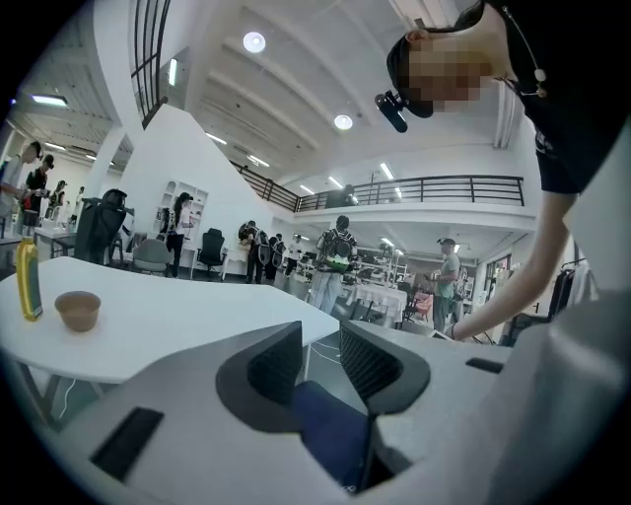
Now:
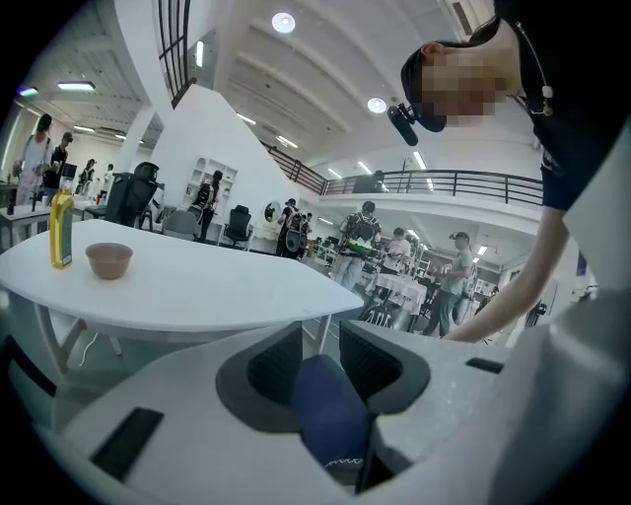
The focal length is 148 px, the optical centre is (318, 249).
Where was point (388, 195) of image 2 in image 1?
[360, 208]
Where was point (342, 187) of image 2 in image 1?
[315, 203]
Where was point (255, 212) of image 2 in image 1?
[229, 234]
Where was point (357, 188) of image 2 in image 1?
[329, 203]
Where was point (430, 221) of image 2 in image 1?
[402, 228]
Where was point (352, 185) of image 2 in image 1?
[324, 201]
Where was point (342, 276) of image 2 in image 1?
[323, 292]
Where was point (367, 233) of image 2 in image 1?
[343, 249]
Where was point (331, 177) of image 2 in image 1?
[304, 193]
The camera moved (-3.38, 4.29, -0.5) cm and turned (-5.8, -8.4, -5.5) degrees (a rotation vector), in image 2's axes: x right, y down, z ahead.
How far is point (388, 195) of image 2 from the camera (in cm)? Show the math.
Match in image 1: (360, 208)
Lens distortion: too large to triangulate
Estimated depth ≈ 359.1 cm
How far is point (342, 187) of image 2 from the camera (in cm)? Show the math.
Match in image 1: (315, 203)
Lens distortion: small
With the camera's turn undone = (315, 203) rotated by (5.8, 8.4, 5.5) degrees = (342, 186)
Parallax in y = 186 − 187 = -1 px, too small to triangulate
Estimated depth ≈ 515.1 cm
